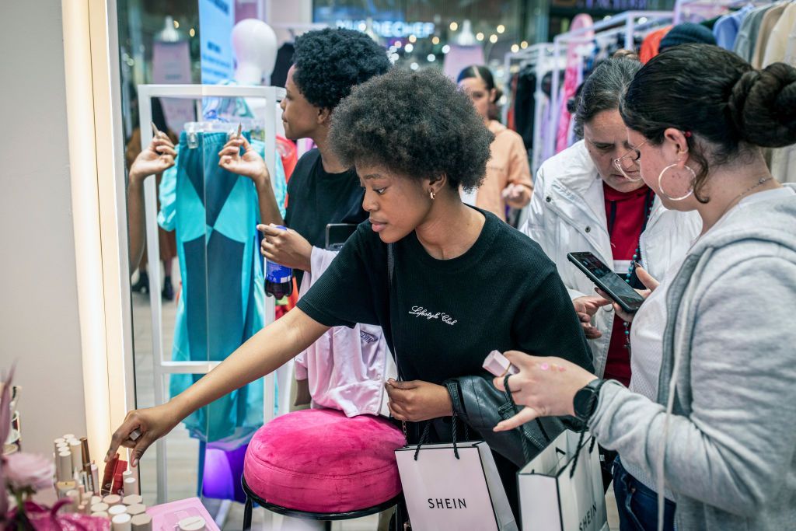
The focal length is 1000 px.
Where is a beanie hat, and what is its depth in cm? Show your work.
Position in the image: (687, 36)
Opposite edges: (661, 40), (712, 33)
Span in the image = √((712 - 661)² + (40 - 33)²) = 51 px
Physical span ≈ 17.5 cm
Distance from the camera = focal length · physical span / span in the image = 1000 · 17.5 / 51 = 343.1 cm
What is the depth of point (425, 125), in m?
2.024
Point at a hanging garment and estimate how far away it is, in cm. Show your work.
Position in the image: (214, 277)
Opposite edges: (207, 134), (225, 447)
Span in the image = √((225 - 207)² + (447 - 134)²) = 314 px
Physical span ≈ 83.9 cm
Distance from the camera = focal length · physical span / span in the image = 1000 · 83.9 / 314 = 267.2 cm
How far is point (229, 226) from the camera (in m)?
2.680
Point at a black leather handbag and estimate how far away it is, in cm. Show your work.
Position in the image: (497, 409)
Opposite edges: (444, 382), (542, 447)
Span in the image = √((542 - 444)² + (447 - 382)²) = 118 px
Physical span ≈ 23.8 cm
Distance from the camera = focal length · physical span / span in the image = 1000 · 23.8 / 118 = 201.7 cm
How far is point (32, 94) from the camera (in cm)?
199.4
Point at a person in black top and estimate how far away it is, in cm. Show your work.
Position in the image: (432, 264)
Opposite edges: (134, 459), (488, 133)
Span in the image = √((488 - 134)² + (459 - 133)²) = 481 px
Physical span ≈ 99.2 cm
Distance from the camera = focal length · physical span / span in the image = 1000 · 99.2 / 481 = 206.2 cm
